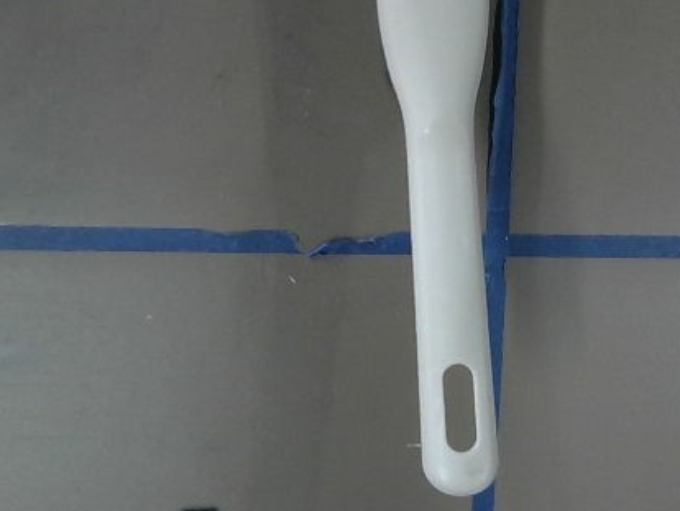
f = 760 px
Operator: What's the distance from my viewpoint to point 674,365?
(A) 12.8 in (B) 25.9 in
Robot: (A) 12.8 in
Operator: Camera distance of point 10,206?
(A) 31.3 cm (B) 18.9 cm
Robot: (A) 31.3 cm
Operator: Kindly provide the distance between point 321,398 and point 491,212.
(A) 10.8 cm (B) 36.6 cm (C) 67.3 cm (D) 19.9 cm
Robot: (A) 10.8 cm
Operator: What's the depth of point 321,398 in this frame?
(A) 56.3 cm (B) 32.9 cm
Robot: (B) 32.9 cm
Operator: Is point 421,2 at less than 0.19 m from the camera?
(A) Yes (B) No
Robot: (B) No
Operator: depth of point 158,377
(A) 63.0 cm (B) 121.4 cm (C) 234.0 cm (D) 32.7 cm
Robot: (D) 32.7 cm
